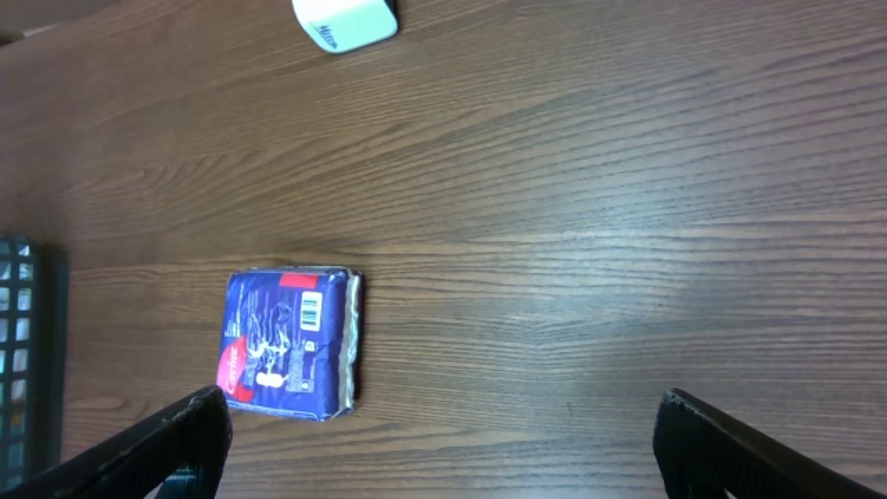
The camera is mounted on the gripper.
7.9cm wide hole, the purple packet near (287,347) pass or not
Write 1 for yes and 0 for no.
0
